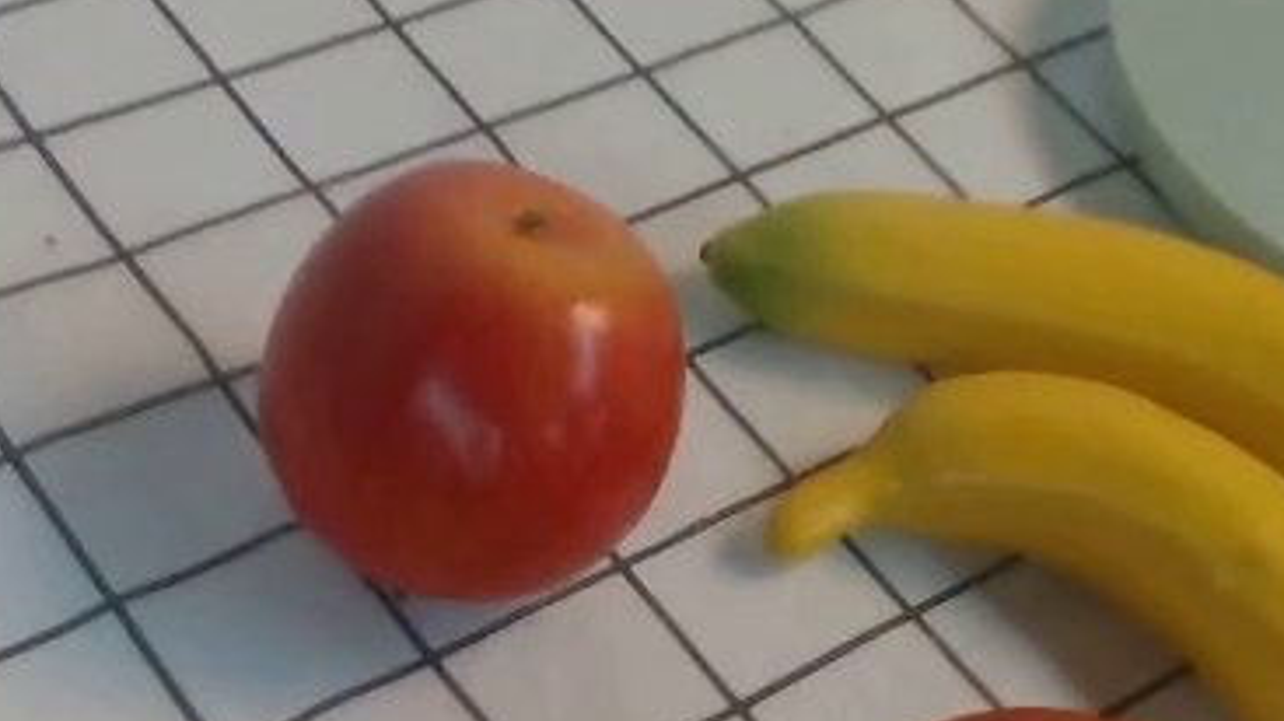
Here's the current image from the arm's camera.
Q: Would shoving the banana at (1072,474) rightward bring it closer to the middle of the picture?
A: No
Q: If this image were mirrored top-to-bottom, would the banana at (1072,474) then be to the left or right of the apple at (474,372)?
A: Right
